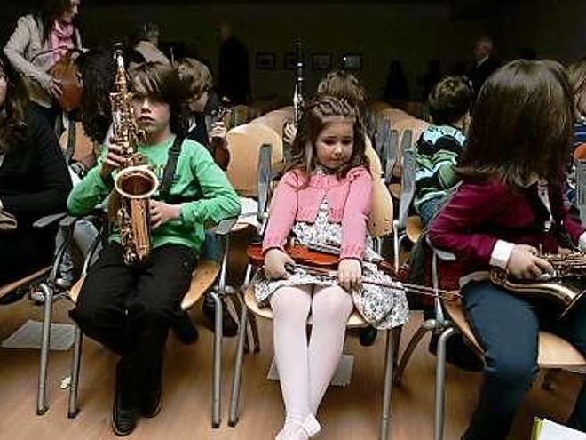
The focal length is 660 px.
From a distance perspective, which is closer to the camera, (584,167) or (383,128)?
(584,167)

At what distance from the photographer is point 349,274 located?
2.02 m

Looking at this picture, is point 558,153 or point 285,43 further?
point 285,43

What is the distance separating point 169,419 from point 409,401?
0.84 metres

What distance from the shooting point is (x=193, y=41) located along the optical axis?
11.1 metres

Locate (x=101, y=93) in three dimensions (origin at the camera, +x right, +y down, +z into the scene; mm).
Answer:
(-784, -517, 2707)

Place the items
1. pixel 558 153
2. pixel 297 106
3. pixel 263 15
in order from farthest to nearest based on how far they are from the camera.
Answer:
pixel 263 15 → pixel 297 106 → pixel 558 153

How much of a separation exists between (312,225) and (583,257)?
2.76ft

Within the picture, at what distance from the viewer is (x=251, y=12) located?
10948 mm

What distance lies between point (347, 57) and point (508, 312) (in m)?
9.48

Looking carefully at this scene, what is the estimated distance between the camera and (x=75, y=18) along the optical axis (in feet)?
12.7

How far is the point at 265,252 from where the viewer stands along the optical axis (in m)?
2.13

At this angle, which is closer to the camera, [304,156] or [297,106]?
[304,156]

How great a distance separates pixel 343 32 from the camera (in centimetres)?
1115

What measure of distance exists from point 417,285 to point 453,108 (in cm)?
111

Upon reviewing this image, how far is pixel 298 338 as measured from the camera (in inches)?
78.7

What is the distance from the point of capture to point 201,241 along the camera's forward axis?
7.80 feet

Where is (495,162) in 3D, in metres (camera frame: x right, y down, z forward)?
(0.57, -0.16, 1.89)

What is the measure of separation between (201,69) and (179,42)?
7977 mm

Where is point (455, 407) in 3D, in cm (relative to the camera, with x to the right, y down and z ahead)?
(56, 65, 232)

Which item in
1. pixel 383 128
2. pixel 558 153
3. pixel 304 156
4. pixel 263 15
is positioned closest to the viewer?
pixel 558 153

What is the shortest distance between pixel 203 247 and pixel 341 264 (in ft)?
2.17

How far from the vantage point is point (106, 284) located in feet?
6.90
